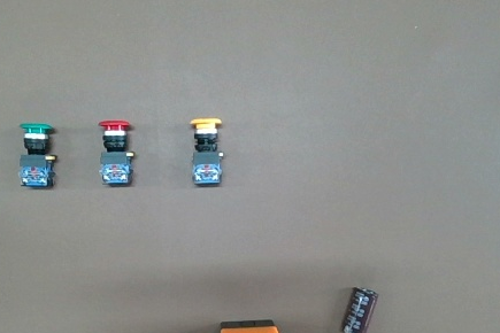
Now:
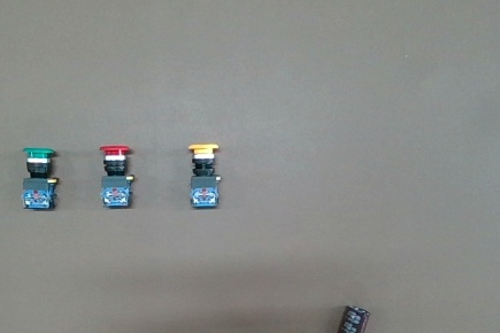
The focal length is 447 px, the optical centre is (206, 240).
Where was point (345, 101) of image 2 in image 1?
[352, 74]
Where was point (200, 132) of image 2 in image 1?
[202, 107]
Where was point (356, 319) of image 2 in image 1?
[365, 301]
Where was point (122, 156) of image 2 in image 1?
[122, 132]
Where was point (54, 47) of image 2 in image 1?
[52, 19]
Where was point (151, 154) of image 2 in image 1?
[151, 130]
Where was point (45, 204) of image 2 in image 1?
[43, 182]
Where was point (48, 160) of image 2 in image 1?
[46, 136]
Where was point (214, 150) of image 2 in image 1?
[217, 125]
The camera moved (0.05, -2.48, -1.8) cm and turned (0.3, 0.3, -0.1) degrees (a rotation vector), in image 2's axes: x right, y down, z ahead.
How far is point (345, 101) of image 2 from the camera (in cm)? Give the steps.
Same point in image 1: (352, 74)
Lens distortion: small
Corrected for the turn = (352, 74) rotated by (-0.3, -0.3, 0.1) degrees = (349, 77)
Parallax in y = 77 - 101 = -24 px
Pixels from centre = 77 - 240 = -163 px
Depth = (focal length * move down - pixels from centre * move ahead) / parallax = (447 * (-2.48) - (-163) * (-1.8)) / (-24) = (-1108.56 - 293.4) / (-24) = -1401.96 / (-24) = 58.4 cm
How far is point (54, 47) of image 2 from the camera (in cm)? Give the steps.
Same point in image 1: (52, 19)
Lens distortion: small
Corrected for the turn = (52, 19) rotated by (-0.3, -0.3, 0.1) degrees = (50, 21)
Parallax in y = 21 - 47 = -26 px
Pixels from centre = 21 - 240 = -219 px
Depth = (focal length * move down - pixels from centre * move ahead) / parallax = (447 * (-2.48) - (-219) * (-1.8)) / (-26) = (-1108.56 - 394.2) / (-26) = -1502.76 / (-26) = 57.8 cm
